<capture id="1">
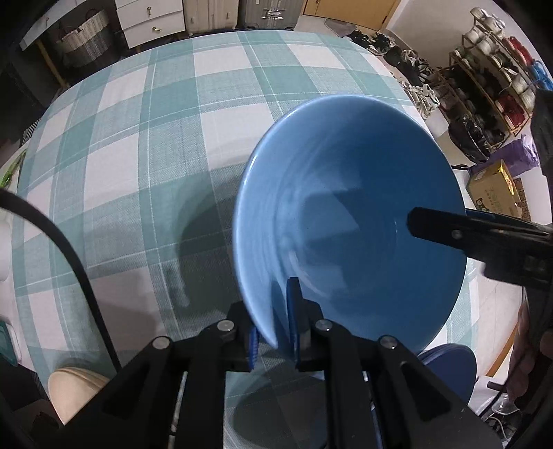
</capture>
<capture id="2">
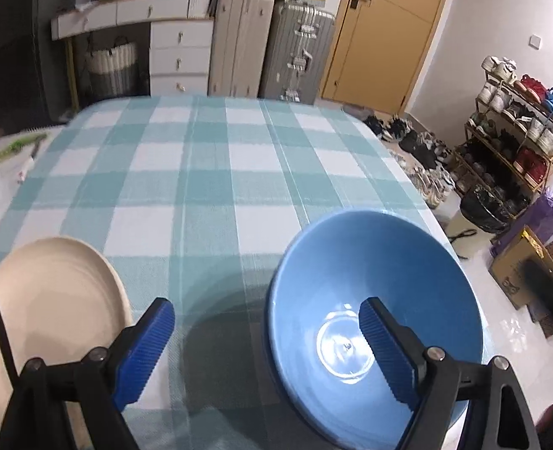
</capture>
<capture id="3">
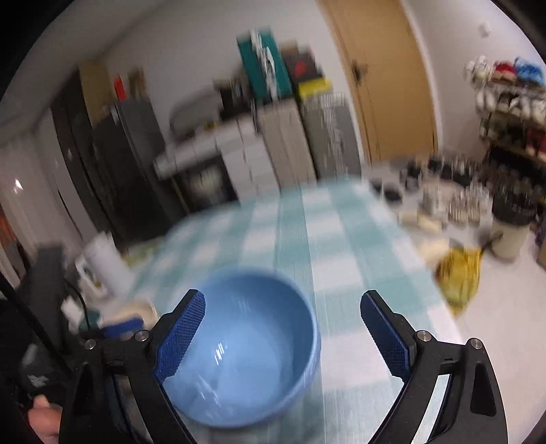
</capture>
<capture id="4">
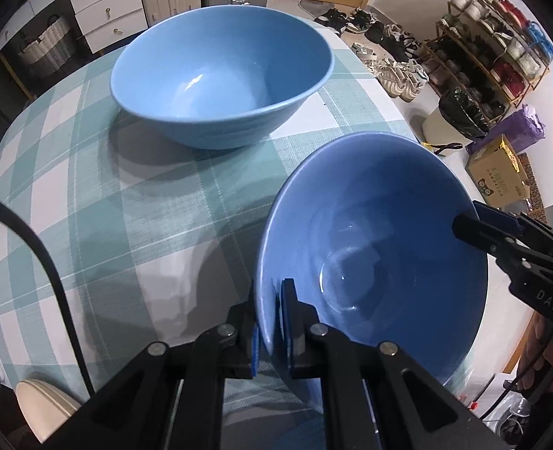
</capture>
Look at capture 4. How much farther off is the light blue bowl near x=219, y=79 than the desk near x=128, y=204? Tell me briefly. About 33 mm.
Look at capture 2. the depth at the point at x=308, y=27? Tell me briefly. Somewhere near 1093 mm.
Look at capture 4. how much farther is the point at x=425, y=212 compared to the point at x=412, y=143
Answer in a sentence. The point at x=425, y=212 sits 29 mm further back.
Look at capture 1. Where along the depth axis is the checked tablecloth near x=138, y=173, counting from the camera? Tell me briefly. About 175 mm.
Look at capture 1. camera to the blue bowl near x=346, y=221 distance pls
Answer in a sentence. The blue bowl near x=346, y=221 sits about 172 mm away.
